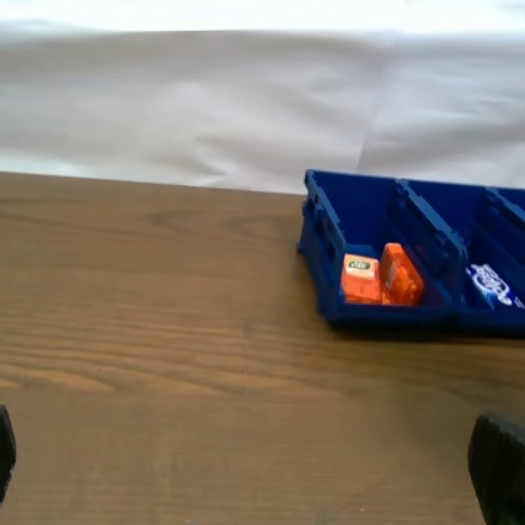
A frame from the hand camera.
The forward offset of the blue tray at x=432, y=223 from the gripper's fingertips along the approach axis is 312 millimeters.
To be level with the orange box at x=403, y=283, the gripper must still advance 280 millimeters.
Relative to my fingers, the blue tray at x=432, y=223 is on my right.
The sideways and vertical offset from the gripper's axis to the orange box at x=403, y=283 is 124 millimeters to the right and 115 millimeters down.
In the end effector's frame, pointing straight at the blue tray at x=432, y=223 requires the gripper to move down.
